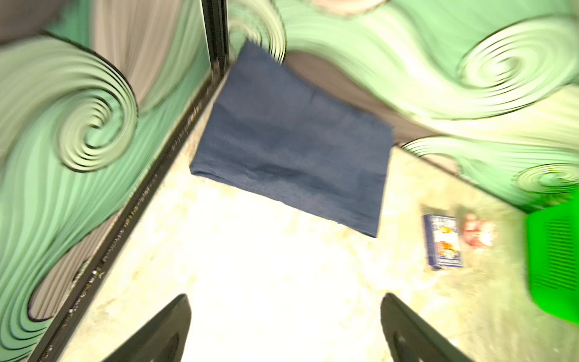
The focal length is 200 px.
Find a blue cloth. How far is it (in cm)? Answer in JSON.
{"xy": [288, 145], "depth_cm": 36.7}
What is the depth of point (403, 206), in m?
0.41
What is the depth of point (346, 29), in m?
0.32
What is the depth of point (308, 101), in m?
0.38
